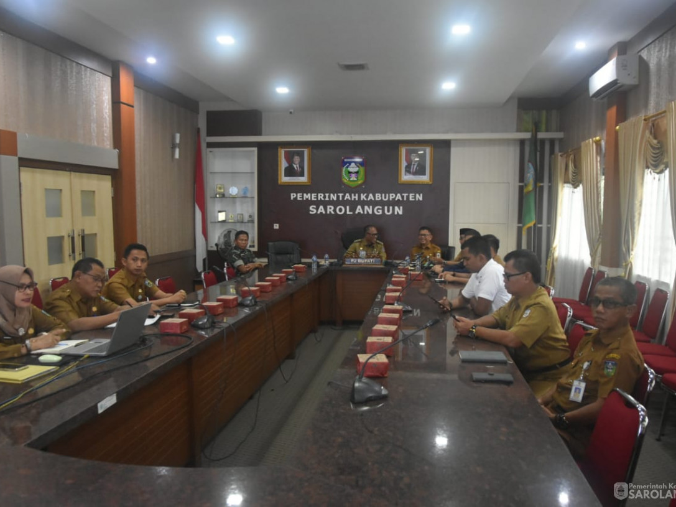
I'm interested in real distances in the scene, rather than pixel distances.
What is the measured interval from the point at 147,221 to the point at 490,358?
5439mm

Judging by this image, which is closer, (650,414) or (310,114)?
(650,414)

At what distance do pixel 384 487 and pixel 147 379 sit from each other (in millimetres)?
1166

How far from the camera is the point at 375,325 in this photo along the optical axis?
102 inches

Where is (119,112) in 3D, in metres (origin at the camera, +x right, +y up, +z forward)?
(-2.51, 1.62, 5.61)

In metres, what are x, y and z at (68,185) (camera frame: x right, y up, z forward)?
(-2.76, 0.70, 5.01)

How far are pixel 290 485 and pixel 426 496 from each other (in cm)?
30

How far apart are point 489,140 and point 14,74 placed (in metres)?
6.00

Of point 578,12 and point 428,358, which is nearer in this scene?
point 428,358

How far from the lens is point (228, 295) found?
3.45m

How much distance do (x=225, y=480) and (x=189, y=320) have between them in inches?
67.7

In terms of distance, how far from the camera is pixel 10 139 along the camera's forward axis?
4204 mm

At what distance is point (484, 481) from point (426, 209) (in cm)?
670

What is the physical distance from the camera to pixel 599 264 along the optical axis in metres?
5.34

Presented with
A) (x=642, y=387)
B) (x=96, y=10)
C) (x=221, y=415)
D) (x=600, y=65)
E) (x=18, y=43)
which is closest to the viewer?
(x=642, y=387)

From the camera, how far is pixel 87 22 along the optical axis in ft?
14.6

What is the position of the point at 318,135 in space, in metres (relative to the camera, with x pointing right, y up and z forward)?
(-0.30, 1.84, 7.69)

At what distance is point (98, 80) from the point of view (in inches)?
213

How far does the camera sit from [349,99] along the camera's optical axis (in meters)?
6.82

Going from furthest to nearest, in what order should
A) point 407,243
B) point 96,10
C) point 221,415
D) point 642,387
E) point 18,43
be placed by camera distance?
point 407,243 → point 18,43 → point 96,10 → point 221,415 → point 642,387

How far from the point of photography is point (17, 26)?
429 centimetres

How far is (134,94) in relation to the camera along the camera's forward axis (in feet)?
19.6

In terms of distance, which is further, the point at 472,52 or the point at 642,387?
the point at 472,52
